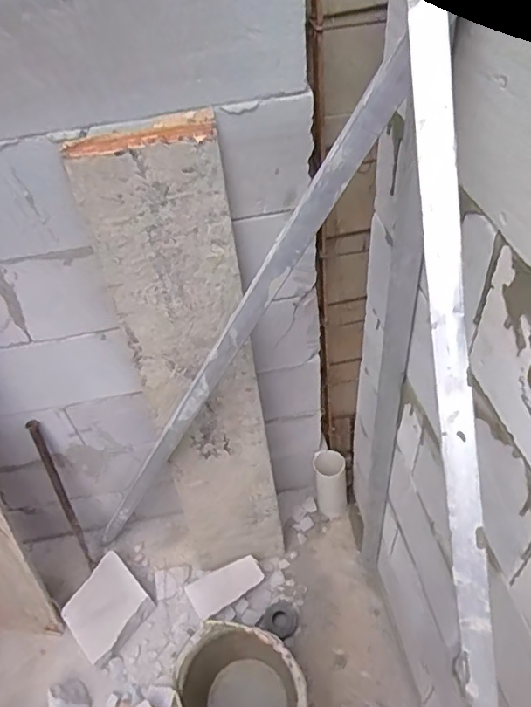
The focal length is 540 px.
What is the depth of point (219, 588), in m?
1.448
